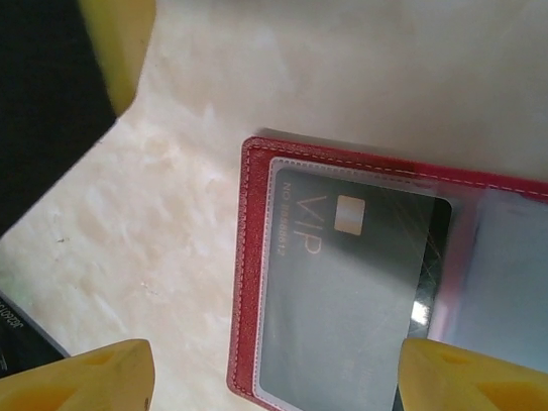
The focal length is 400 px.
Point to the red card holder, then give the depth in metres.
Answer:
[249, 295], 0.153 metres

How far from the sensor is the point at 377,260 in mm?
125

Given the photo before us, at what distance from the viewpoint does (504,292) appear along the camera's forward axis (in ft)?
0.352

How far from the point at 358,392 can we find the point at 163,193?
110mm

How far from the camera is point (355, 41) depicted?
0.114 metres

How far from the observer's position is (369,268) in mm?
127

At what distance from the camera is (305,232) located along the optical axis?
0.136 m

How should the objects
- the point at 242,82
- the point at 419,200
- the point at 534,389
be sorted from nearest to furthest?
the point at 534,389, the point at 419,200, the point at 242,82

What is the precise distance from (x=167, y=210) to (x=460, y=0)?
5.11 inches

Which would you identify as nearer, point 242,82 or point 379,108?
point 379,108

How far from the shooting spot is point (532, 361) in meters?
0.108

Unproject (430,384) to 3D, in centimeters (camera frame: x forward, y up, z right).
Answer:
(7.6, -3.5, 3.0)

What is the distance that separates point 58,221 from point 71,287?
40 millimetres

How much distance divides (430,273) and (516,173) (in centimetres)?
3.6

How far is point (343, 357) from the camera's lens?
141mm

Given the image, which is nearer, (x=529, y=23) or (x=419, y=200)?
(x=529, y=23)

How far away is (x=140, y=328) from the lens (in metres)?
0.202

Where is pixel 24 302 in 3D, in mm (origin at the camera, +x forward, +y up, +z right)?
(266, -66, -169)

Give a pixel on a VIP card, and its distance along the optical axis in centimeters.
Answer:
[354, 305], 13.3 centimeters
